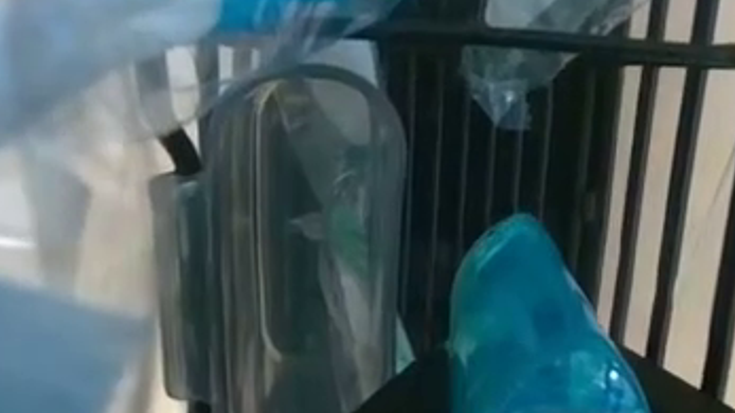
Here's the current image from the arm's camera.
The separation between the fingertips and the translucent blue cap at (541, 358) measures 2.8 centimetres.
